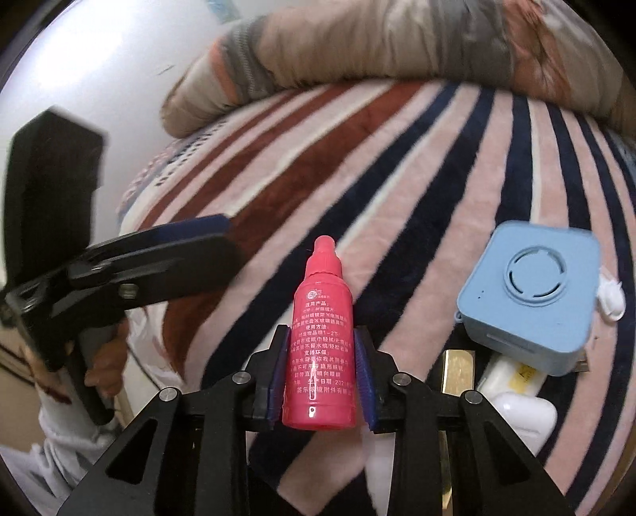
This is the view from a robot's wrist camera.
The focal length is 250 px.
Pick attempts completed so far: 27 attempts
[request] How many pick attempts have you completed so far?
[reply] I have completed 27 pick attempts so far.
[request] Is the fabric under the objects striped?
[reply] Yes, it is striped.
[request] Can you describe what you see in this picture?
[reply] A black gripper's jaws are on either side of a pinkish-red bottle on a striped fabric surface, with a light blue device and other small items to the right, and another black gripper with a person's hand to the left.
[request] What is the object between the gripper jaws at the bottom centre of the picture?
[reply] A pinkish-red bottle
[request] How far does the pink spray bottle at (323, 341) lie from the point of view of this shot in cm?
[reply] about 10.8 centimetres
